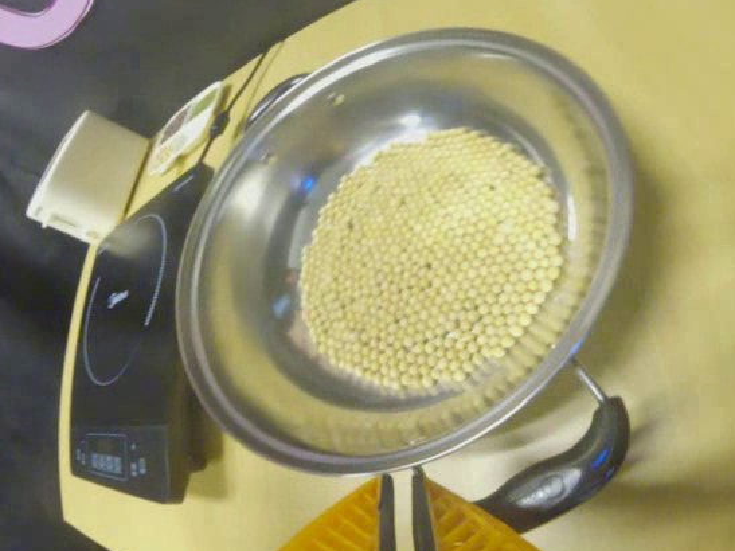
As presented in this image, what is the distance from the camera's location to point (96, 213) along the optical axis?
2.053 ft

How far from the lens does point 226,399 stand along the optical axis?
0.231m

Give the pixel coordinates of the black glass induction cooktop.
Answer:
(131, 333)

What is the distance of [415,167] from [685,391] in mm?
217

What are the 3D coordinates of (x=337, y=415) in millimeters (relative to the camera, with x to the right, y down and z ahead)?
(-17, 85, 218)

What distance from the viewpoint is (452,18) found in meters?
0.367

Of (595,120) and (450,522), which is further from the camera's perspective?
(595,120)

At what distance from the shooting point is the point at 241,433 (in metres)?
0.213

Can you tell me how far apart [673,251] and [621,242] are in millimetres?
89

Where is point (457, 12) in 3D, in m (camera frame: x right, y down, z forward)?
(0.087, -0.317, 0.367)

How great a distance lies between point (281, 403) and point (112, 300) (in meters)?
0.324

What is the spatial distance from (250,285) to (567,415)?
0.732 feet

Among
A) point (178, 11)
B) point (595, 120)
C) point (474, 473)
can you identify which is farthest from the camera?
point (178, 11)

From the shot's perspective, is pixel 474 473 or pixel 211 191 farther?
pixel 211 191

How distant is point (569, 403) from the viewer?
18.3 centimetres

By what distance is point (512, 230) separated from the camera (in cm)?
22.2

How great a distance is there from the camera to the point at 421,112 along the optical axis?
268 millimetres

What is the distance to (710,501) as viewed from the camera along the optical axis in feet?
0.395
